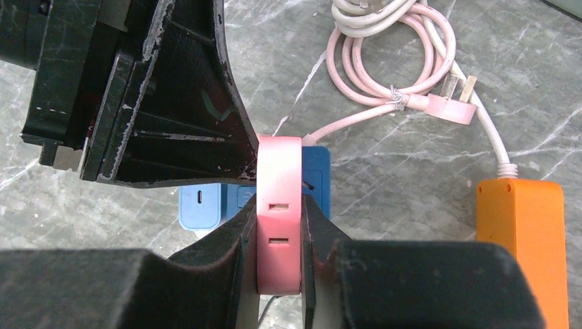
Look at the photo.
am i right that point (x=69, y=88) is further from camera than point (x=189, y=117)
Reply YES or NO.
NO
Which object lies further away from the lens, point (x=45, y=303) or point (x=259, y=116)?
Point (x=259, y=116)
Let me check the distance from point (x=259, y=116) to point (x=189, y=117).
Around 0.146 m
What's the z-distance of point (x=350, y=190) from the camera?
Around 0.252 m
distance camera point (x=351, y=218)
Around 0.249 m
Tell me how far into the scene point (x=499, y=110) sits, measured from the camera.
Around 0.250 m
